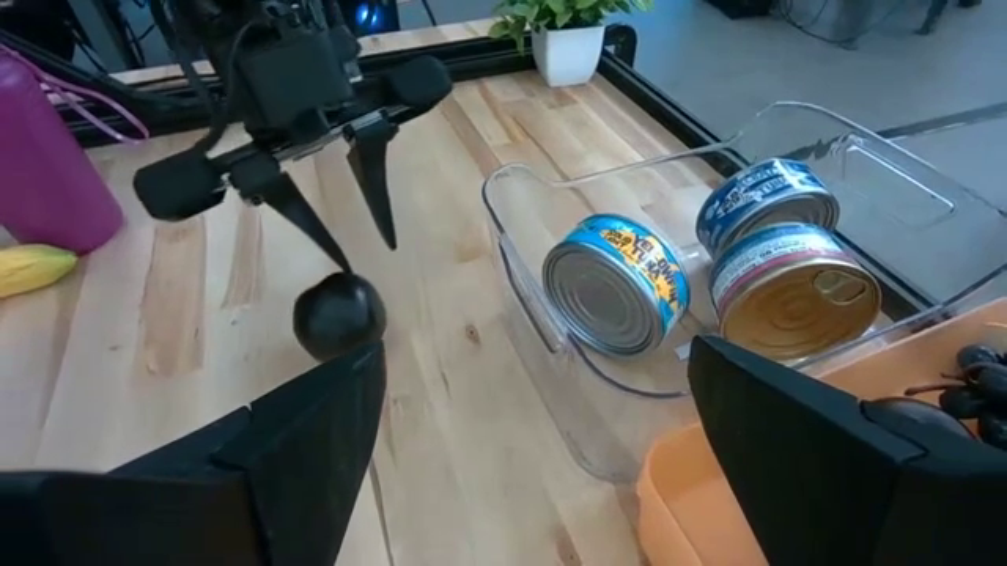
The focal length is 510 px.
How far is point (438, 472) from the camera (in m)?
0.28
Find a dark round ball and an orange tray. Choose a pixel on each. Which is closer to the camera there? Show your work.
Dark round ball: pixel (340, 321), depth ≈ 30.1 cm
Orange tray: pixel (680, 456), depth ≈ 23.5 cm
Comparison: 23.5 < 30.1
Closer to the camera: orange tray
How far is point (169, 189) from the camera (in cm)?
26.7
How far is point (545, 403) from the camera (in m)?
0.31
